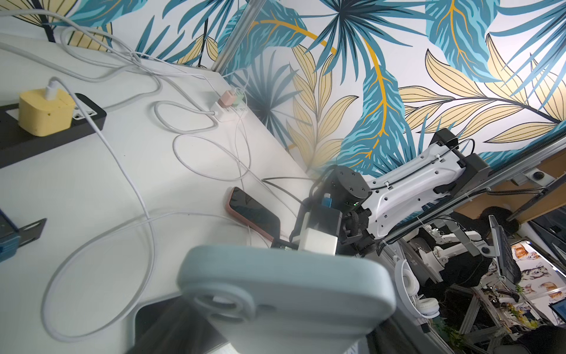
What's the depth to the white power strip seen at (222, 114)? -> about 608 millimeters
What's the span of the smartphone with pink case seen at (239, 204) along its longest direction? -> about 150 millimeters
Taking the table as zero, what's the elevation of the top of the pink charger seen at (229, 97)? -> about 78 millimeters
